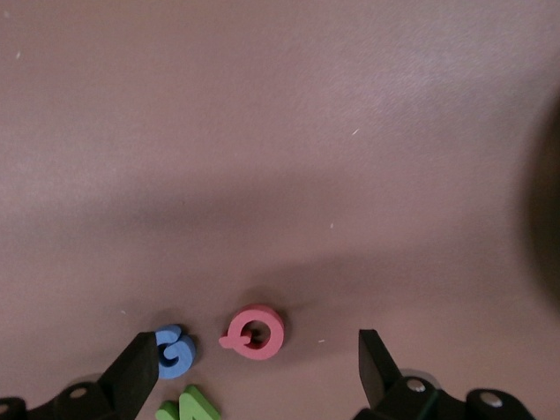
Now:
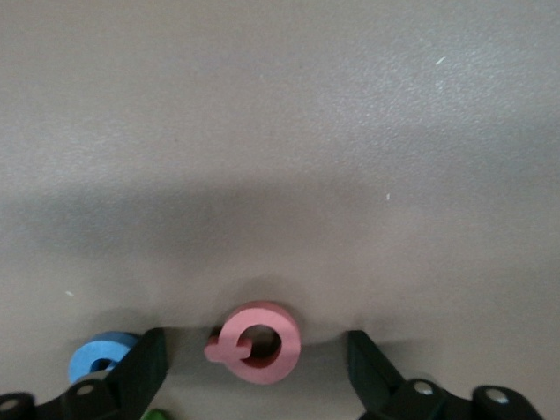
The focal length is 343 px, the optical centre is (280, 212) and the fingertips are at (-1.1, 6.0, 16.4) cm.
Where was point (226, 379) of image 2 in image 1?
[236, 358]
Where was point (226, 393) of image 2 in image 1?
[238, 368]
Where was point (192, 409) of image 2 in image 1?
[216, 381]
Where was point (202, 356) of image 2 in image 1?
[218, 345]
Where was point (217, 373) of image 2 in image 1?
[230, 354]
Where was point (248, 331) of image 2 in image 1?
[247, 325]
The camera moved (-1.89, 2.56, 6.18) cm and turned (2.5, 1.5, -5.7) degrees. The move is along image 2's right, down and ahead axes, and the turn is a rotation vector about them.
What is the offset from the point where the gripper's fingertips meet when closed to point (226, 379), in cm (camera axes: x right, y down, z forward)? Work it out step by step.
Match in image 1: (236, 358)
Lens distortion: small, but the shift is too small to rely on once the turn is undone
Depth by eye ≈ 14.6 cm
Right of the camera = (x − centre x) × depth / focal length = (226 − 280) × 14.6 / 343 = -2.3 cm
Down from the camera = (y − centre y) × depth / focal length = (379 − 212) × 14.6 / 343 = 7.1 cm
Offset = (right, down, depth) − fingertips = (-2.3, 7.1, 14.6) − (-1.1, 6.0, 16.4) = (-1.2, 1.1, -1.8) cm
Between the fingers? maybe
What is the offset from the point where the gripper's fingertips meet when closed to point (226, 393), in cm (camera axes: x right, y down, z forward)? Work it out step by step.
Match in image 1: (238, 368)
Lens distortion: small, but the shift is too small to rely on once the turn is undone
Depth by eye ≈ 14.7 cm
Right of the camera ≈ -2.4 cm
Down from the camera ≈ 7.9 cm
Offset = (right, down, depth) − fingertips = (-2.4, 7.9, 14.7) − (-1.1, 6.0, 16.4) = (-1.3, 1.9, -1.7) cm
Between the fingers? maybe
